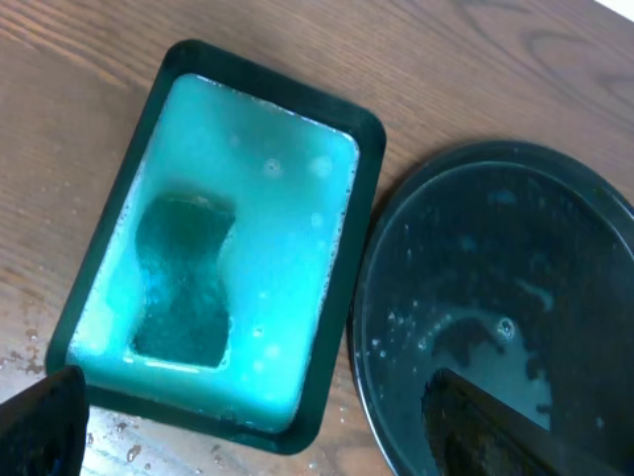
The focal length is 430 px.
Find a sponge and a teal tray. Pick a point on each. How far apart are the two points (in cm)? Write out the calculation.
Sponge: pixel (182, 286), depth ≈ 32.0 cm
Teal tray: pixel (340, 329), depth ≈ 33.7 cm
Offset across the image ≈ 12.6 cm
Depth offset = 33.7 − 32.0 = 1.7 cm
Total distance = √(offset across the image² + depth offset²) = √(12.6² + 1.7²) = 12.7 cm
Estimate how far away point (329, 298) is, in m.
0.345
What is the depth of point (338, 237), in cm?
35.8
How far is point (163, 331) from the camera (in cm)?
31.1
